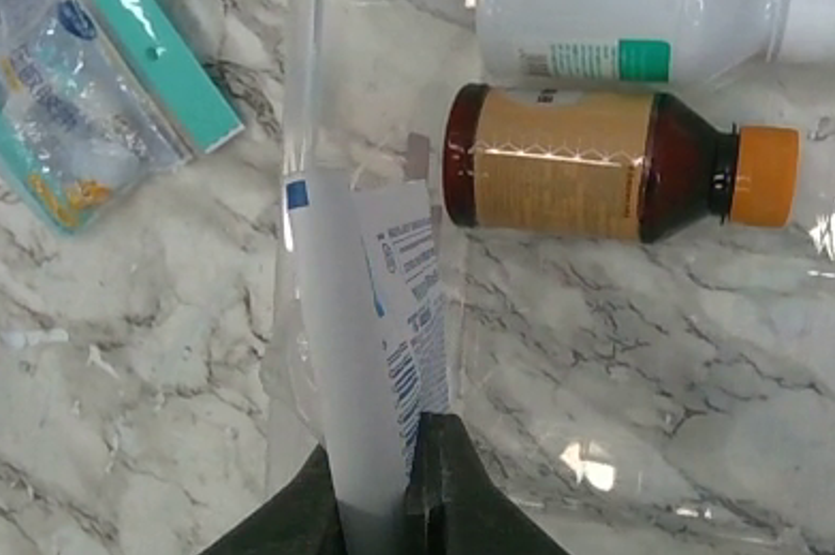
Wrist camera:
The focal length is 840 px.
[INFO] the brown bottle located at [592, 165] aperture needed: 0.040 m
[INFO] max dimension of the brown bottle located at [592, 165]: 0.098 m
